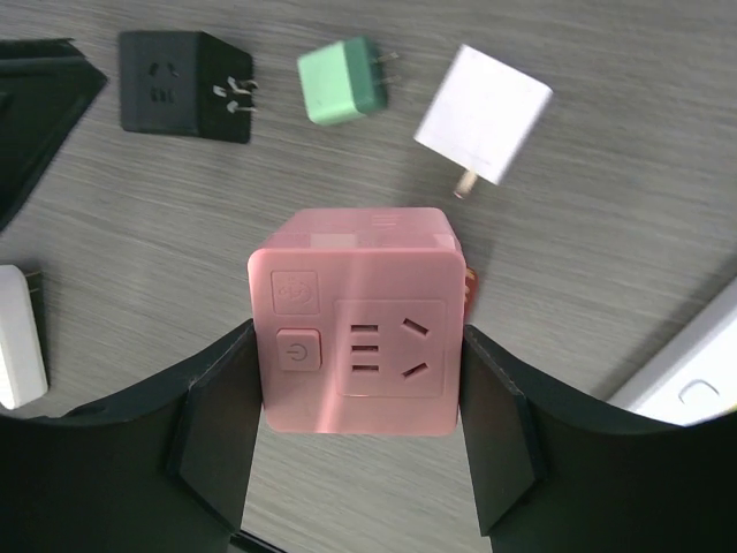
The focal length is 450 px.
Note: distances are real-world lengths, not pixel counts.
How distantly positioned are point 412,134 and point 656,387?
201mm

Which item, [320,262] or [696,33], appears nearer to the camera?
[320,262]

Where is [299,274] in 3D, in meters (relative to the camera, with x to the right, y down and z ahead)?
(-0.019, 0.000, 0.121)

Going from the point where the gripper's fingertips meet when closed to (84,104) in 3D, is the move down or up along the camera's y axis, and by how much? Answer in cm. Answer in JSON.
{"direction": "up", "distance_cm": 9.1}

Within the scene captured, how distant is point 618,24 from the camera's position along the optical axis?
23.8 cm

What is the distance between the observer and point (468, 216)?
0.282 meters

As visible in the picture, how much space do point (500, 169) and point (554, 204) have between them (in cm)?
4.7

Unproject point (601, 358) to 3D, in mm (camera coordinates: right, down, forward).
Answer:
(142, 51, 275)

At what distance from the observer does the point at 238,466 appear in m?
0.113

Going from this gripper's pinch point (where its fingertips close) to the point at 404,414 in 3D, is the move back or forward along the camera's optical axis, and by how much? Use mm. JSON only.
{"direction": "back", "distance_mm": 18}

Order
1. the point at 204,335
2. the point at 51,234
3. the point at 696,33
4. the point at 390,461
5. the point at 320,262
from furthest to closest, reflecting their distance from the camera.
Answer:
the point at 51,234 → the point at 204,335 → the point at 390,461 → the point at 696,33 → the point at 320,262

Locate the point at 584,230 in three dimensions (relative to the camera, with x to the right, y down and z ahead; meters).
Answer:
(0.126, -0.026, 0.264)

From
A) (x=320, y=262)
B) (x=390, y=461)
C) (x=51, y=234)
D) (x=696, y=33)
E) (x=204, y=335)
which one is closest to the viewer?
(x=320, y=262)

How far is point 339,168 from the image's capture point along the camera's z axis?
0.301m

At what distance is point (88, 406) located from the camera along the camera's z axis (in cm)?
7.6

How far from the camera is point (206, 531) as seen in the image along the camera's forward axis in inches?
3.61

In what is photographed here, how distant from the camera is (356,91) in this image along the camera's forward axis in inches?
10.30

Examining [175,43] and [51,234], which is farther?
[51,234]

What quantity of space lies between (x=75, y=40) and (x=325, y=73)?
225 millimetres

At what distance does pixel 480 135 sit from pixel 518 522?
0.203 metres

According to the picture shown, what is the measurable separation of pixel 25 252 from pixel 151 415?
0.440 metres

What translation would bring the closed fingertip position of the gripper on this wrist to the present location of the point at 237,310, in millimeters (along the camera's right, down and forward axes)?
(-99, 9, 198)

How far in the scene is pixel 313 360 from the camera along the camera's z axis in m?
0.127

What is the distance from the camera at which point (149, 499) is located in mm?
68

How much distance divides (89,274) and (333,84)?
277mm

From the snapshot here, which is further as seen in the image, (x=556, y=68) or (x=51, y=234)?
(x=51, y=234)

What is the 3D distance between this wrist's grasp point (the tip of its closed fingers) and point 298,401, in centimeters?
3.1
